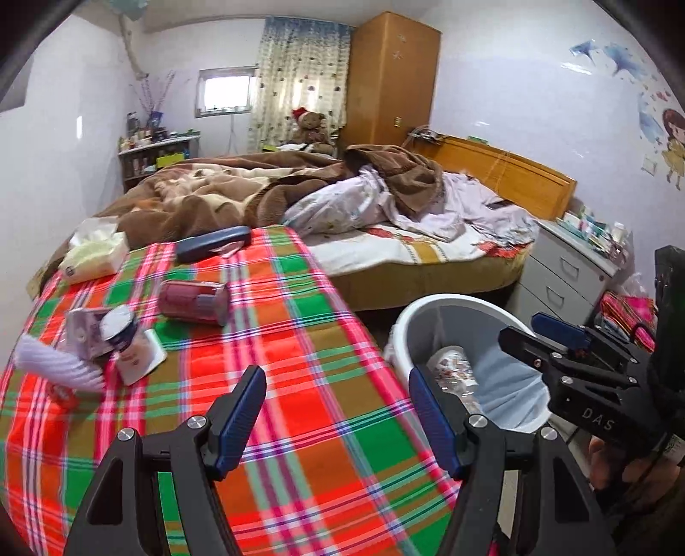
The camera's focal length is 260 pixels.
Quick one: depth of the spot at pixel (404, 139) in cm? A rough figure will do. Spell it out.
one hundred eighty-nine centimetres
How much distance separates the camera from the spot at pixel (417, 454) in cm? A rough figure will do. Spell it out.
nineteen centimetres
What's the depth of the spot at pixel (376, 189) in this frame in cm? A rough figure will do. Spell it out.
ninety centimetres
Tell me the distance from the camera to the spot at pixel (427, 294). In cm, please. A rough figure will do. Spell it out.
eighty-two centimetres
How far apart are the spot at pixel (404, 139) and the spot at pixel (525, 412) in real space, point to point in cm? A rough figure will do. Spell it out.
two hundred twenty-four centimetres
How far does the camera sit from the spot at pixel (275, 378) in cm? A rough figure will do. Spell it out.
twenty-four centimetres
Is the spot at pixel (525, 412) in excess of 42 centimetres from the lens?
no
